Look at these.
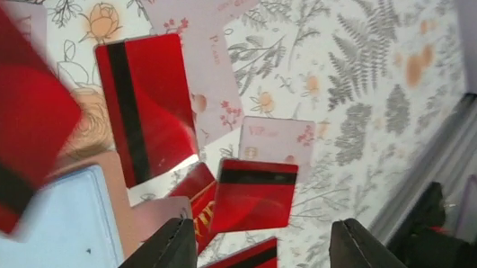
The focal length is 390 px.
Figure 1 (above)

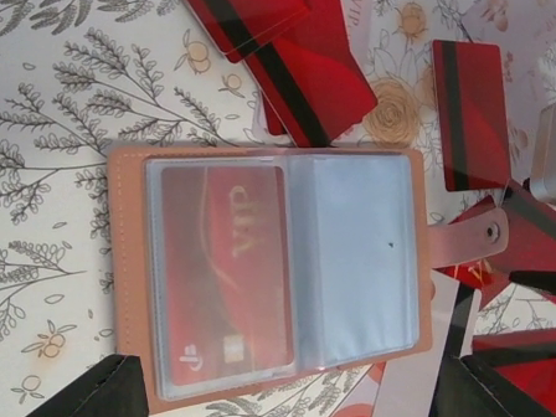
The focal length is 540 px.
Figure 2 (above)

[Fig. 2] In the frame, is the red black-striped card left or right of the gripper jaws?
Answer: right
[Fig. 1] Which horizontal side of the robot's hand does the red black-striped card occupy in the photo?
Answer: left
